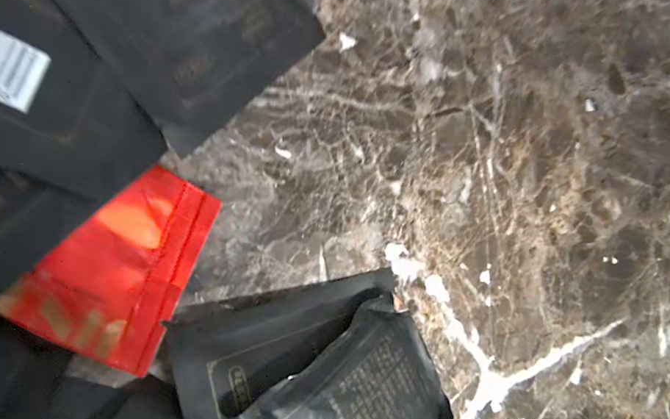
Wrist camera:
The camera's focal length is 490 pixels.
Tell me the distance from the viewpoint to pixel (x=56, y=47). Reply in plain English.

About 131 millimeters from the camera.

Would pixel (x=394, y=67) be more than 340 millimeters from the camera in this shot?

no

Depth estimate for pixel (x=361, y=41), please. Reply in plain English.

Somewhere near 199 millimeters.

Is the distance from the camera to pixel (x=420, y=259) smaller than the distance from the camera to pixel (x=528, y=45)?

yes

